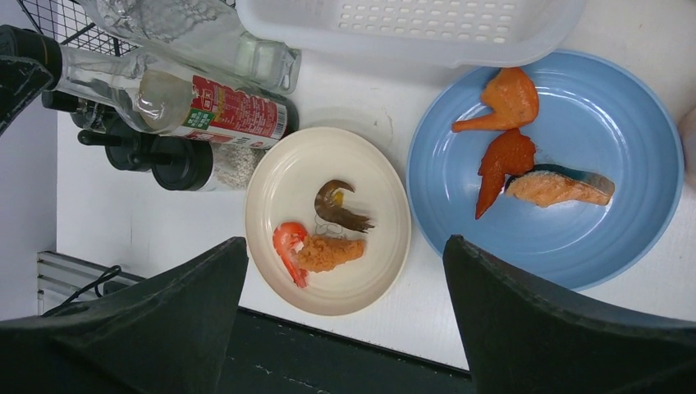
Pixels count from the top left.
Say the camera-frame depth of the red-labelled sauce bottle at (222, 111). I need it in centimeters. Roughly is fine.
about 30 centimeters
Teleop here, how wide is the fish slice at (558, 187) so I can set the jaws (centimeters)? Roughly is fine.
about 3 centimeters
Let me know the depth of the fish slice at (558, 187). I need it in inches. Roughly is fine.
about 11 inches
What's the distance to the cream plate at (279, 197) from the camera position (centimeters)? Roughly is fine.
about 41 centimeters
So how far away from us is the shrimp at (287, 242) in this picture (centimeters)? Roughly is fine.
about 40 centimeters
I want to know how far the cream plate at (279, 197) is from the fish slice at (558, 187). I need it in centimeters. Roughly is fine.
about 28 centimeters
